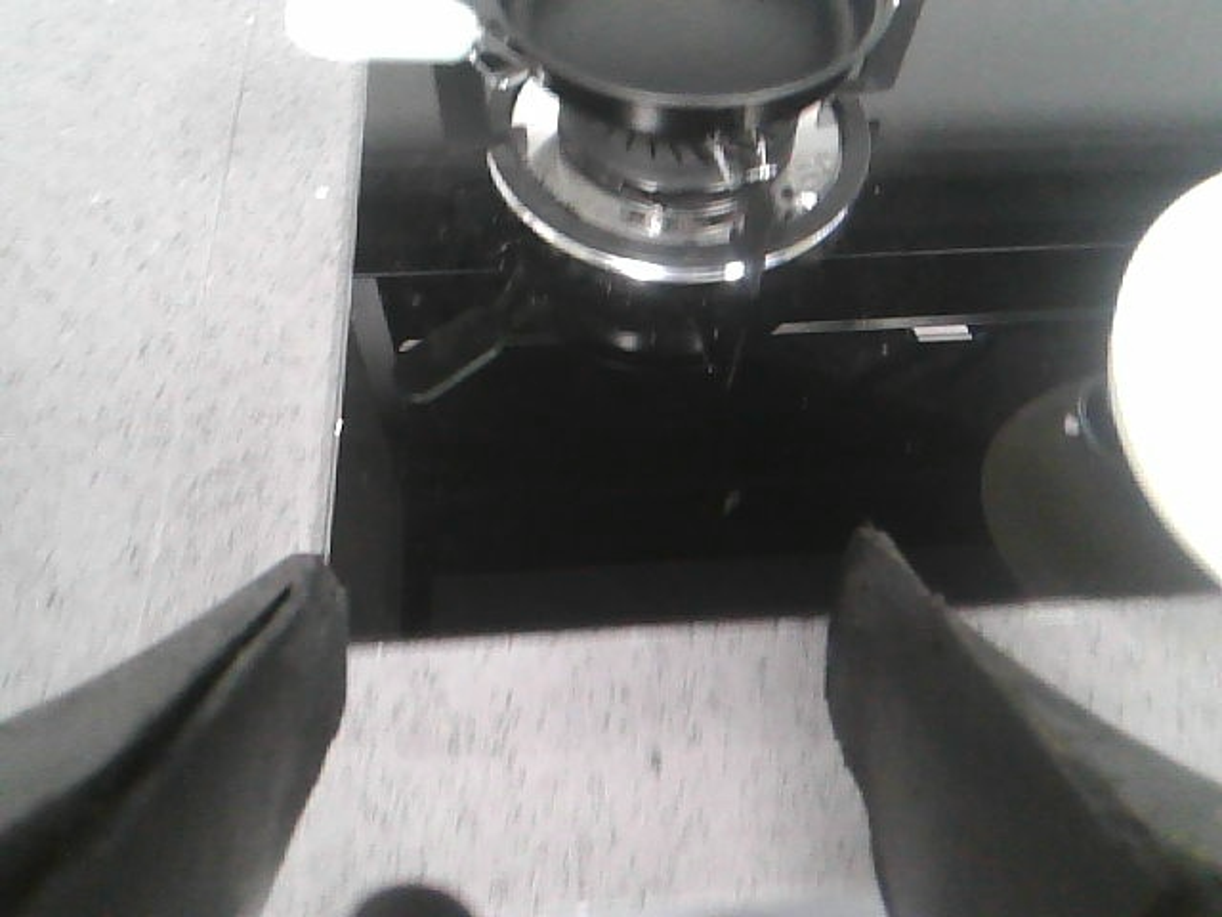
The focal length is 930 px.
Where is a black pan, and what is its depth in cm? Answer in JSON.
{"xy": [646, 65], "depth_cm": 37.0}
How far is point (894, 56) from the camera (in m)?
0.44
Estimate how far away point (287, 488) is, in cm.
34.7
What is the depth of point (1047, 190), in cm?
43.6
